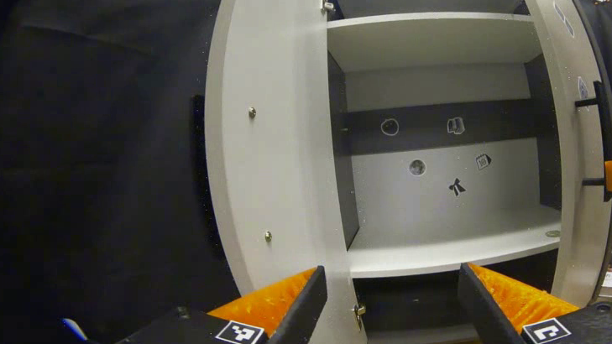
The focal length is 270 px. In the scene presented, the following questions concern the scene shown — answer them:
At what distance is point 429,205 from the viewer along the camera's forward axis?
1.985 ft

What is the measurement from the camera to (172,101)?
2.639 ft

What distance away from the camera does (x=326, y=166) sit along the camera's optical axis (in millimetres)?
362

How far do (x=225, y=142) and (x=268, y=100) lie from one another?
0.232 ft

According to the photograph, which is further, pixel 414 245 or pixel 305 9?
pixel 414 245

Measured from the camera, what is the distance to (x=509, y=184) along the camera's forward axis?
0.532 m

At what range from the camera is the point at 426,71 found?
0.569 meters

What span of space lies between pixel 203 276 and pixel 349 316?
68.9cm

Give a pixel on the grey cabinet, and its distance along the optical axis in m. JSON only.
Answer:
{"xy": [434, 97], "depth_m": 0.571}

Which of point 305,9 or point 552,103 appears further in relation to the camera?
point 552,103

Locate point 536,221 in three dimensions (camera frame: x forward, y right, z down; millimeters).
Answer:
(409, 466, 136)

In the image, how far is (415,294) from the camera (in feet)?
1.933

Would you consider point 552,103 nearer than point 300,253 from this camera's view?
No

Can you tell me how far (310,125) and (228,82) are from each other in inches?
6.40

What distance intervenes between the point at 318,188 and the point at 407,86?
0.432m

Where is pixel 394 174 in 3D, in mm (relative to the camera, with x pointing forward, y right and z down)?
(624, 210, 9)

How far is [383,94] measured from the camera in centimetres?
61.0

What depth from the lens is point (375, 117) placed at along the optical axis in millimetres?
622
